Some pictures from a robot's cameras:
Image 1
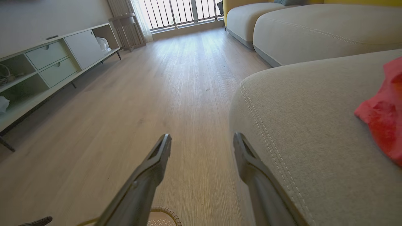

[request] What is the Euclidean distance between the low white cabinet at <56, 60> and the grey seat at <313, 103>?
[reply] The distance is about 1835 millimetres.
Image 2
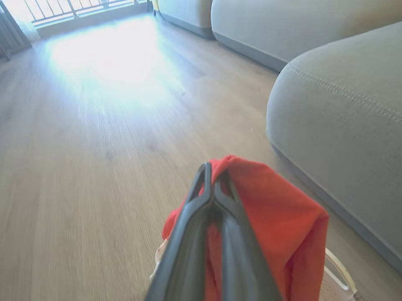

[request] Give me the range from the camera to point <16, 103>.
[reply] The camera is 1351 millimetres from point <16, 103>.
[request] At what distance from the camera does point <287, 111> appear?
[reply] It's 481 millimetres away.
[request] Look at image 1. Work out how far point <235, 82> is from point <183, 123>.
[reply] About 517 millimetres, straight-line.
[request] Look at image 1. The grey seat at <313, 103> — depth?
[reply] 249 millimetres.
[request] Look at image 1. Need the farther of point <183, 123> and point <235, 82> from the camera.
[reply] Farther: point <235, 82>
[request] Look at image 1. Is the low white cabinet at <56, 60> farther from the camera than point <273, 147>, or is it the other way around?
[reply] I think the low white cabinet at <56, 60>.
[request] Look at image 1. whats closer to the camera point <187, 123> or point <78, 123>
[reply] Should be point <187, 123>.
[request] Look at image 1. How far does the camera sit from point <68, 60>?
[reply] I'd estimate 1429 millimetres.
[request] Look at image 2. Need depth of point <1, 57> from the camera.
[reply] 2254 millimetres or so.
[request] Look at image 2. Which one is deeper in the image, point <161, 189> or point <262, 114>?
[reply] Point <262, 114> is deeper.
